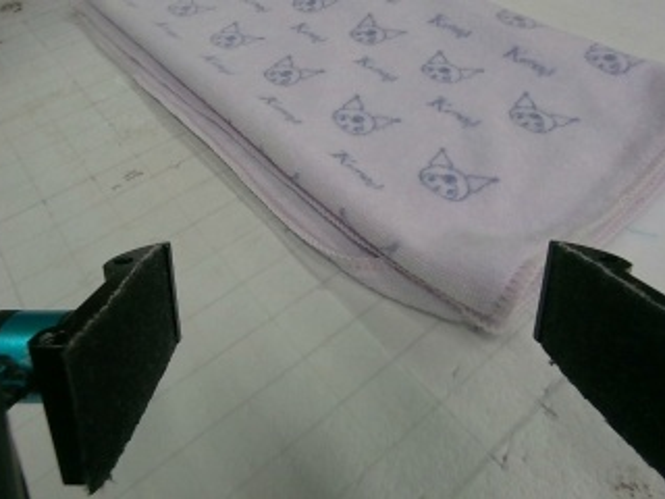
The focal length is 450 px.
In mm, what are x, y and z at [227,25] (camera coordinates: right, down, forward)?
(-65, -138, 275)

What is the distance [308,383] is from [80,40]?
0.280 m

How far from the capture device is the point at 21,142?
22.3 centimetres

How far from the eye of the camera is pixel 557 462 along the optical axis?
0.131 m

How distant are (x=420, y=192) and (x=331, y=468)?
10.7 cm

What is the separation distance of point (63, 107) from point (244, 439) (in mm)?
213

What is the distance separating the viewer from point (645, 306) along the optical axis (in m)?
0.073

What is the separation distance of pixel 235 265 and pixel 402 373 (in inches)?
2.90

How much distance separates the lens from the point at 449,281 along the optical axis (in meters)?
0.155

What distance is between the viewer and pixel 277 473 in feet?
0.421

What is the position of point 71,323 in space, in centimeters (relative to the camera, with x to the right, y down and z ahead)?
(-3.9, 1.1, 6.6)

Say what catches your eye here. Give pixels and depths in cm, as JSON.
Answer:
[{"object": "towel", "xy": [449, 146], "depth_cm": 20.1}]

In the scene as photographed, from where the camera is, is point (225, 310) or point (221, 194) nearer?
point (225, 310)

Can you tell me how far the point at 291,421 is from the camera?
13.7 centimetres

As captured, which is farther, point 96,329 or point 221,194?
point 221,194

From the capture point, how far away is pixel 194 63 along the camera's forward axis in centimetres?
23.9

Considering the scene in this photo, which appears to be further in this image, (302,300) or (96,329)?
(302,300)

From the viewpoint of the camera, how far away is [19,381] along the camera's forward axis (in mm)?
66
